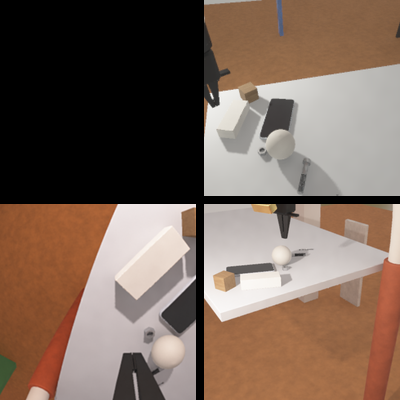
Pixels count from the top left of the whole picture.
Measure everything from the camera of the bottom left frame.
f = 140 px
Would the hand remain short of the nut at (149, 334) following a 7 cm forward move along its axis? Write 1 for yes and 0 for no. 1
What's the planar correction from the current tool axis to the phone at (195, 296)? 13.2 cm to the right and 0.8 cm up.
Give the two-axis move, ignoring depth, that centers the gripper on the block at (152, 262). That's 3.6 cm to the right and 6.6 cm up.
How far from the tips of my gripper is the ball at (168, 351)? My estimate: 13.1 cm.
